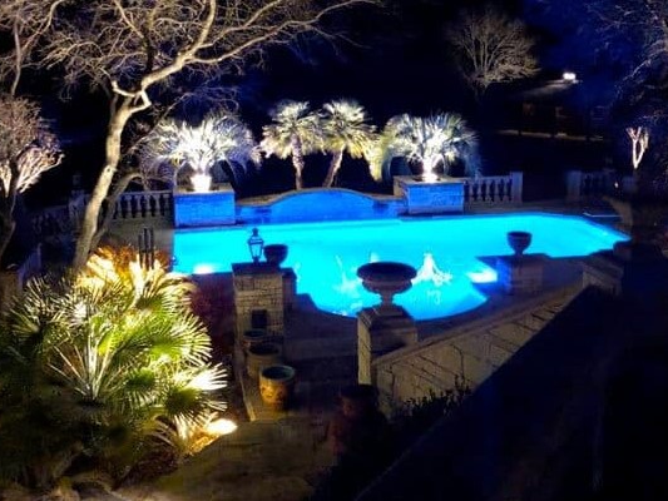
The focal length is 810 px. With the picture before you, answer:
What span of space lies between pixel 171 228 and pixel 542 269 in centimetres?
1012

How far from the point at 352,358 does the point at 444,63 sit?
75.8ft

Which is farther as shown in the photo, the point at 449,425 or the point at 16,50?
the point at 16,50

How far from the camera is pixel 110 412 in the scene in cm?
766

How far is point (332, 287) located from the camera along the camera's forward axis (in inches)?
569

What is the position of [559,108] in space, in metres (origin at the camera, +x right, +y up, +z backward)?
(8.58, 5.41, -30.98)

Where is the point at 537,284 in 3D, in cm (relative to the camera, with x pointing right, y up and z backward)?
(304, -52, -1221)

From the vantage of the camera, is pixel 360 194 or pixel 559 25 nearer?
pixel 360 194

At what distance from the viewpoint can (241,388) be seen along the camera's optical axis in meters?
10.4

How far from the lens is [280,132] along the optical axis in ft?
71.5

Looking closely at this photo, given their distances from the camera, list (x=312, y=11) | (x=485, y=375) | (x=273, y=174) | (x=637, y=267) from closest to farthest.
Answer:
(x=637, y=267) < (x=485, y=375) < (x=312, y=11) < (x=273, y=174)

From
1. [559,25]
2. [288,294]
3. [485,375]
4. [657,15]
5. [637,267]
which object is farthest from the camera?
[559,25]

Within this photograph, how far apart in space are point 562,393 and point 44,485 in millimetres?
5024

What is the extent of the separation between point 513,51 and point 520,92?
2270 millimetres

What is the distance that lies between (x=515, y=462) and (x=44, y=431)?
480 centimetres

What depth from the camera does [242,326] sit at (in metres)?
10.8

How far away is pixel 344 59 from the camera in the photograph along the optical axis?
2920 centimetres

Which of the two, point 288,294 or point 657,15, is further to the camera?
point 657,15

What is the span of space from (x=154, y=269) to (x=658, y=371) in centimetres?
803

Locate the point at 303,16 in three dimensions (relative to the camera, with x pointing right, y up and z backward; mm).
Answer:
(-531, 4125, -14289)

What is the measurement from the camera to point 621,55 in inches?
963

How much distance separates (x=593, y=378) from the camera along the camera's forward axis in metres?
4.86

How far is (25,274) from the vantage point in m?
12.8
